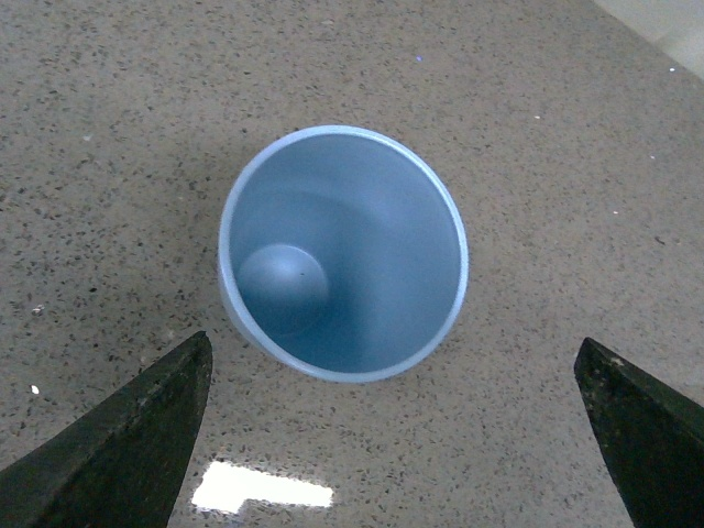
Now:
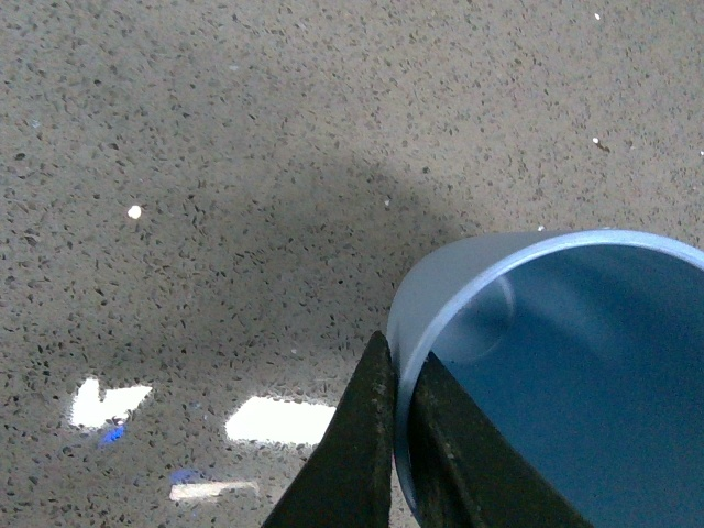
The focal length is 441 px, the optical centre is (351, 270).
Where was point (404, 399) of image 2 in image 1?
on the gripper
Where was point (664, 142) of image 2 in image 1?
out of view
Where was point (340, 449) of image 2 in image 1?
on the gripper
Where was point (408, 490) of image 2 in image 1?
on the gripper
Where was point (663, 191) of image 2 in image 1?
out of view
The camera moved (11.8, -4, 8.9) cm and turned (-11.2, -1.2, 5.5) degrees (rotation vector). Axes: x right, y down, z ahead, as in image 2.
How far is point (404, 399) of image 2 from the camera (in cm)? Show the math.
Same point in image 1: it moves with the camera, so can't triangulate
Estimated depth ≈ 7.9 cm
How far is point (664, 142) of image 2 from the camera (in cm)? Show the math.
Same point in image 1: out of view, so can't triangulate
Estimated depth ≈ 25.3 cm
